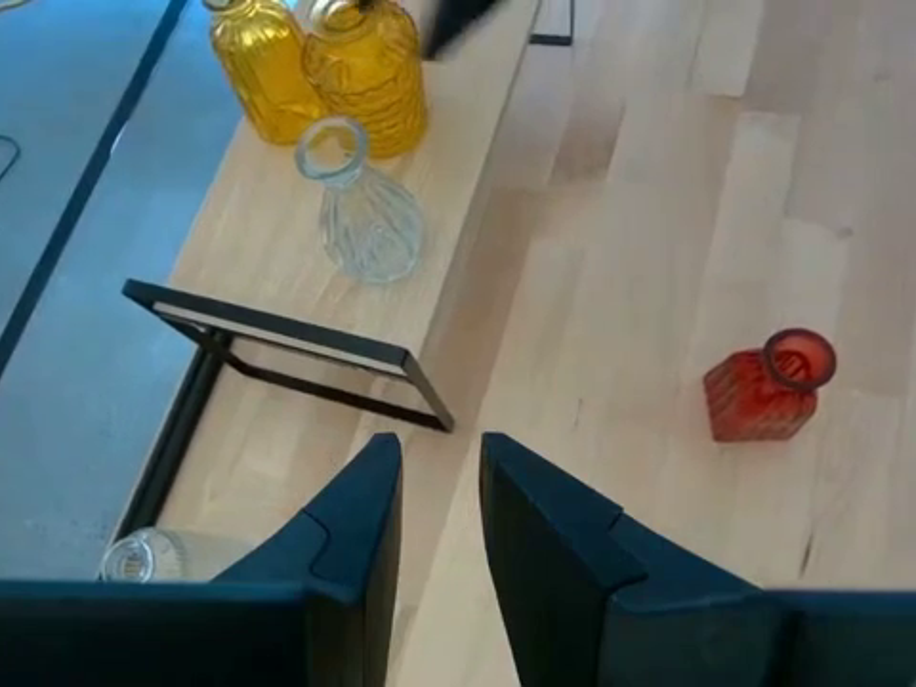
**How far in the gripper's pointing direction does the yellow vase located at (x=256, y=35) lie beyond the fingertips? No need to be exact. Tell me briefly.**
The yellow vase located at (x=256, y=35): 13 inches.

**Give me the range from the camera to the red vase located at (x=762, y=384). No need to be exact. Tell me briefly.**
The camera is 15 inches from the red vase located at (x=762, y=384).

**Can you see if the yellow vase located at (x=256, y=35) is left of the fingertips? Reply YES or NO.**
YES

**Looking at the image, does the red vase located at (x=762, y=384) sit to the right of the end effector? Reply YES or NO.**
YES

